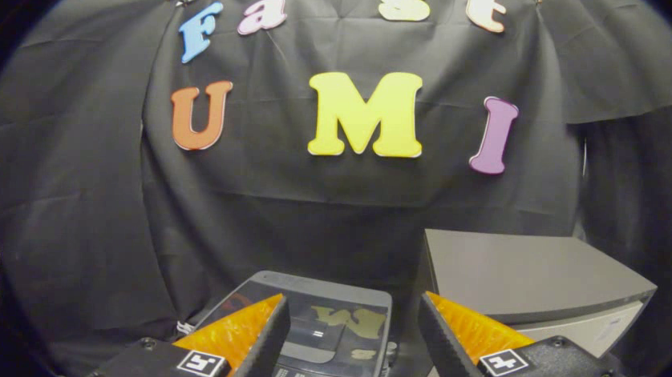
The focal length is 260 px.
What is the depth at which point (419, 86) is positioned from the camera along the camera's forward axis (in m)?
0.63

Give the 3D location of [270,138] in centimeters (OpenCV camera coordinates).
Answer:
(-19.8, -17.4, 74.8)

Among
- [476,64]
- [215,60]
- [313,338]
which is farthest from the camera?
[215,60]

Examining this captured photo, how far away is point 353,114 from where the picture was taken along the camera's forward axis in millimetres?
677

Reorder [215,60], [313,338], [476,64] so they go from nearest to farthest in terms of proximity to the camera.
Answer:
[313,338]
[476,64]
[215,60]

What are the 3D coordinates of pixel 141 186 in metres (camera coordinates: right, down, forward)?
(-0.807, -0.022, 0.837)

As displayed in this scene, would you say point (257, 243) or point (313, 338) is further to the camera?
point (257, 243)

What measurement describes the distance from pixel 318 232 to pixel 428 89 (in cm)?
57.3

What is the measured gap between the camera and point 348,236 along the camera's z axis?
0.75 meters

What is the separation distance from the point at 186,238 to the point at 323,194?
2.094ft

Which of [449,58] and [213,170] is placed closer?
[449,58]

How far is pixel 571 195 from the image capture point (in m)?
0.56

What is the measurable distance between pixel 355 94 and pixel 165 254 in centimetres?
102.1

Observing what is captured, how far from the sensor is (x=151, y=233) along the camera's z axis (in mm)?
872

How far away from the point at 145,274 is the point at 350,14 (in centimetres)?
137.1

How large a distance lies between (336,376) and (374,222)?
494 mm

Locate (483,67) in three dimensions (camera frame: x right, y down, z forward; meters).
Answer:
(0.424, -0.422, 0.591)

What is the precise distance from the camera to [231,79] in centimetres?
73.9

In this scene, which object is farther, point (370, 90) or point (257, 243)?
point (257, 243)

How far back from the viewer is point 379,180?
2.312 ft

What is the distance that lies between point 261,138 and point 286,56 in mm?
306

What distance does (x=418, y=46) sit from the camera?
61.1 centimetres

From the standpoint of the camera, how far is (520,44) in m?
0.54
